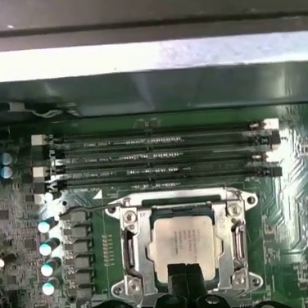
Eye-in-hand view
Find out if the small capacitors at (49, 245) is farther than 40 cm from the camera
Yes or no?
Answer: no
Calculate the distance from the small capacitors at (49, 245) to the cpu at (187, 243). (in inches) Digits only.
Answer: 3.6
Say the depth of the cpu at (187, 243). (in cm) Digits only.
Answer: 21.2
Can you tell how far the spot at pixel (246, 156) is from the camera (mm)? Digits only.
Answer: 214
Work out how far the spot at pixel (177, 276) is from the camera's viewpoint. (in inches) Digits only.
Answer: 5.5
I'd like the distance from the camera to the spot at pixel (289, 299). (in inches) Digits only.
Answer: 8.6
